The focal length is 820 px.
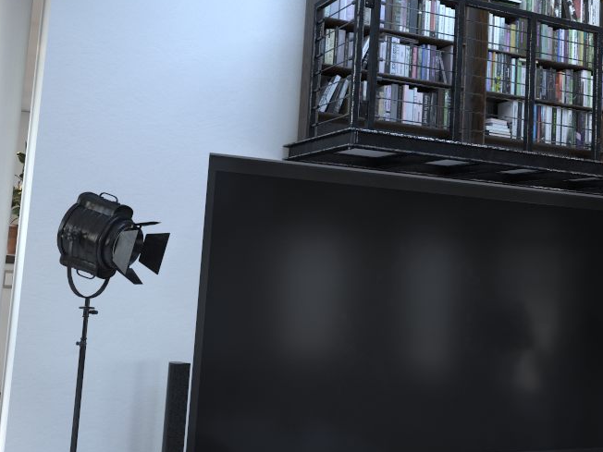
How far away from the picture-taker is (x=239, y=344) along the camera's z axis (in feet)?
16.7

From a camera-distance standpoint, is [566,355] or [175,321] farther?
[566,355]

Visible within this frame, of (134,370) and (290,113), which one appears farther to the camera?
(290,113)

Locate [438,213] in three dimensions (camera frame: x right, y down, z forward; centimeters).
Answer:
(95, -8, 563)

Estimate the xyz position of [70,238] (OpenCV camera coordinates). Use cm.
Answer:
(-106, 5, 385)

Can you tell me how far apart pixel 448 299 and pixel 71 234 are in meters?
2.78

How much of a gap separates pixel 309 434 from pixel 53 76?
266cm

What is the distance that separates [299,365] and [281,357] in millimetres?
131

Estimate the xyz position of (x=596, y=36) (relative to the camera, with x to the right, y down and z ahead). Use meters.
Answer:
(1.80, -1.16, 4.88)

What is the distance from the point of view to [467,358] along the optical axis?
5702mm

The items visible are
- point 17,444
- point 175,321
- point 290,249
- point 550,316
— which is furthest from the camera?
point 550,316

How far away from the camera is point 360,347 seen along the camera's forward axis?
5391 millimetres

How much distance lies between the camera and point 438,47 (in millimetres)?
5353

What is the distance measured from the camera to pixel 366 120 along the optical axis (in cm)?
427

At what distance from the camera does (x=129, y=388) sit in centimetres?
471

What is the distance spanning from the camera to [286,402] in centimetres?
519

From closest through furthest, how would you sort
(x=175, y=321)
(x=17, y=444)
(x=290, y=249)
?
(x=17, y=444) < (x=175, y=321) < (x=290, y=249)

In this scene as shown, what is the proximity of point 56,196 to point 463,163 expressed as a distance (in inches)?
98.2

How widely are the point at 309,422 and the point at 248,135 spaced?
6.04ft

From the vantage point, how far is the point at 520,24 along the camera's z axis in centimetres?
543

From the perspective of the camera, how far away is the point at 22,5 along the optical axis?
4.89 m

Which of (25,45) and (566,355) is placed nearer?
(25,45)

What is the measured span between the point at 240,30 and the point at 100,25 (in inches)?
33.1
